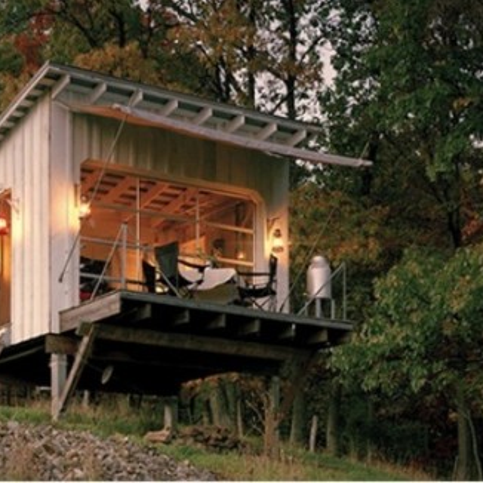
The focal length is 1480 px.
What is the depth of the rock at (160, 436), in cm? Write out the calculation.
Edges: (143, 436), (173, 436)
Real size: about 31.8 cm
Apparent size = 173 - 143 = 30 px
Distance = focal length * real size / apparent size = 1480 * 31.8 / 30 = 1568.8 cm
